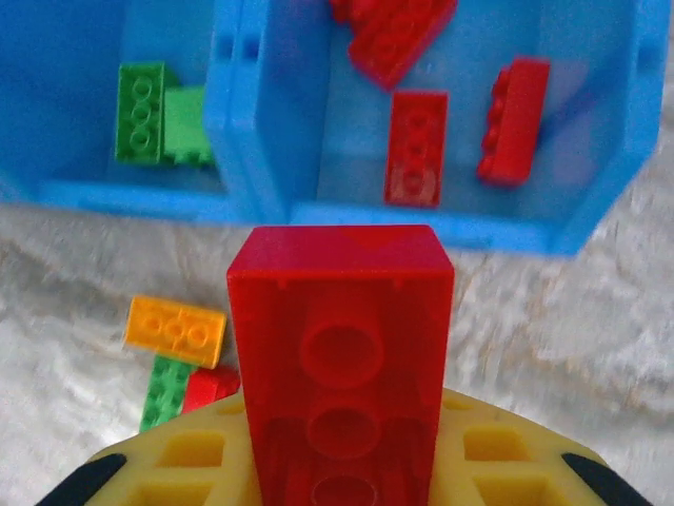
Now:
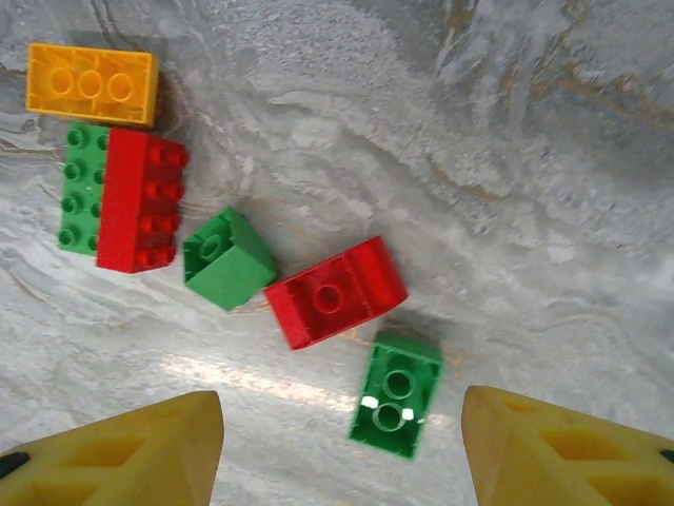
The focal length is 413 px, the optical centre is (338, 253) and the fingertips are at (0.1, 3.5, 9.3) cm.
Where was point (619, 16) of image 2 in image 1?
[564, 318]
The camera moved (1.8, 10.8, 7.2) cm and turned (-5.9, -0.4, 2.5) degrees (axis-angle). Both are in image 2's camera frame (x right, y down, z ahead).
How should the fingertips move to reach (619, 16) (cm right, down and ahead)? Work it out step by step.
In image 1: (564, 318)
Lens distortion: small
With the camera's turn undone = (564, 318) rotated by (5.9, 0.4, -2.5) degrees = (567, 265)
Parallax in y = 265 − 16 = 249 px
Pixels from centre = 265 − 253 = 12 px
Depth = (focal length × move down − pixels from centre × move ahead) / parallax = (413 × 10.8 − 12 × 7.2) / 249 = (4460.4 − 86.4) / 249 = 4374 / 249 = 17.6 cm
Right of the camera ≈ 12.1 cm
Down from the camera ≈ -10.2 cm
Offset = (right, down, depth) − fingertips = (12.1, -10.2, 17.6) − (0.1, 3.5, 9.3) = (12.0, -13.7, 8.3) cm
Between the fingers? no
